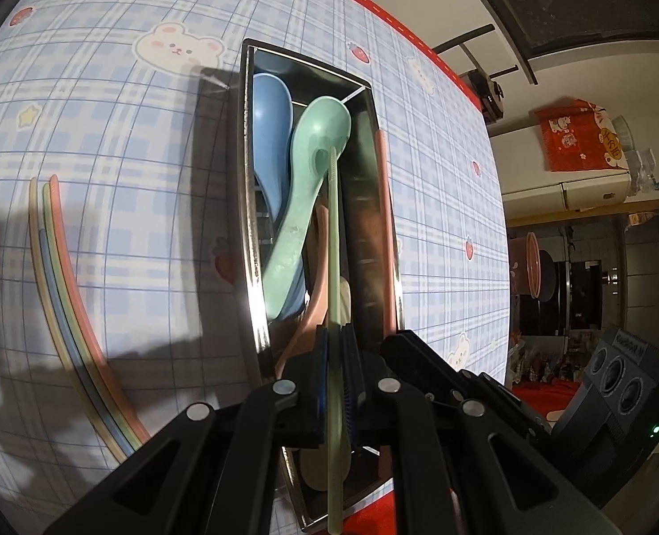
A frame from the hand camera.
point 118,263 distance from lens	4 inches
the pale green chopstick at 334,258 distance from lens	6 inches
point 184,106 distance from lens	5 inches
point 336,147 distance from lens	7 inches
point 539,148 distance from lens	47 inches
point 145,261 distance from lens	4 inches
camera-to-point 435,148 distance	12 inches
